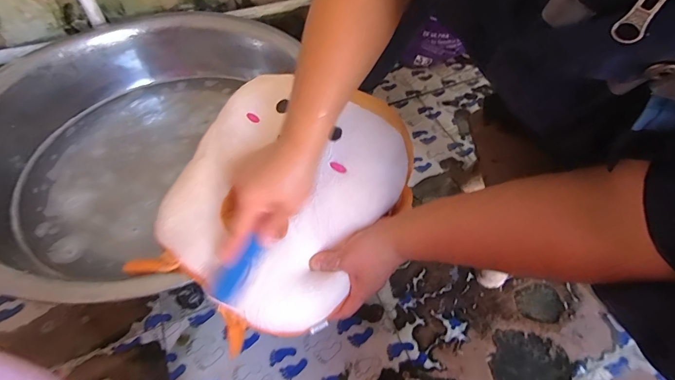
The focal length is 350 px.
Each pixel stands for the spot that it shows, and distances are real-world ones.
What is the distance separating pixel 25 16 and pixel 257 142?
0.640m

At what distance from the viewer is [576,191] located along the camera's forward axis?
23.2 centimetres

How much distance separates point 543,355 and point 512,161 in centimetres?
27.8

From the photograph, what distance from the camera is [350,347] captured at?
0.502m

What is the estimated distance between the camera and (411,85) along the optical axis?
853 millimetres

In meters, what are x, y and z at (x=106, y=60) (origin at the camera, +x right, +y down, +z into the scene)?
(-0.443, -0.251, 0.703)

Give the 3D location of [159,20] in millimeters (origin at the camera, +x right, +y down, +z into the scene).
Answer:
(-347, -332, 708)

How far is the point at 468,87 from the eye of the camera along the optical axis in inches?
33.41

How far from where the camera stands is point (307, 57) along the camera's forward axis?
1.061 feet

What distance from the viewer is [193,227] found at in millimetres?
419

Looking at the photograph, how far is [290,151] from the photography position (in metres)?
0.342

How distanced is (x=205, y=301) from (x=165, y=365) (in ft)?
0.306

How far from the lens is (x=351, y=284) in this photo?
15.14 inches

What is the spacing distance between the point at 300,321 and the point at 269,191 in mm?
146

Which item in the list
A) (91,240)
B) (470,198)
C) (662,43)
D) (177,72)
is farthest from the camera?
(177,72)

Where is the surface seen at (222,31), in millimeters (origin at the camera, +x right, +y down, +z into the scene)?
(-229, -318, 720)

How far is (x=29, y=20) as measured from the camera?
2.346 ft

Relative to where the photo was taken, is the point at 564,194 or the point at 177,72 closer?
the point at 564,194

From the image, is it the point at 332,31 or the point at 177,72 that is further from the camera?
the point at 177,72

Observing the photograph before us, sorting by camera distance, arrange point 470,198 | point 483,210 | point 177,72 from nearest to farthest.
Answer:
point 483,210
point 470,198
point 177,72

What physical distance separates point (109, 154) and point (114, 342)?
1.047 ft

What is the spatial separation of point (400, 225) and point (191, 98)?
0.580 m

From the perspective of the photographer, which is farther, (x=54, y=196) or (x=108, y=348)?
(x=54, y=196)
